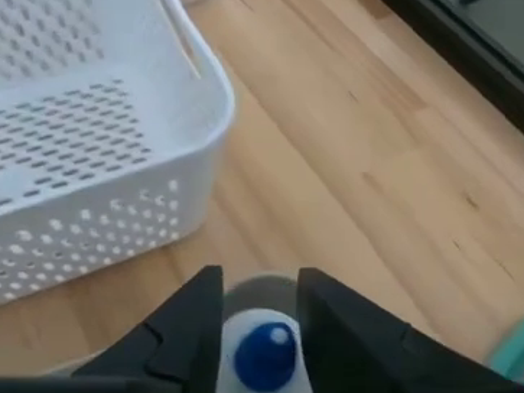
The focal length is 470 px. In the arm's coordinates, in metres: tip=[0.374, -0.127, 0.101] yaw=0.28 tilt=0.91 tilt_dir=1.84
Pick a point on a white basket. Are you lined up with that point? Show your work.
White basket: at (2, 100)
Going straight down, the gripper lands at: (242, 379)
Error right in the image: about -0.139 m
Error up in the image: about 0.151 m
Image right, in the arm's axes = (cos(yaw), sin(yaw)) = (cos(0.28), sin(0.28)) = (0.961, 0.276)
Image up, in the arm's axes = (-sin(yaw), cos(yaw)) = (-0.276, 0.961)
Move = error right * image right + error up * image up = -0.139 * (0.961, 0.276) + 0.151 * (-0.276, 0.961) = (-0.175, 0.107) m
New position = tip + move = (0.374, -0.127) + (-0.175, 0.107) = (0.199, -0.020) m
Length of the move = sqrt((-0.175)^2 + 0.107^2) = 0.205 m
Lined up (within 0.02 m)? 0.205 >= 0.02, so no
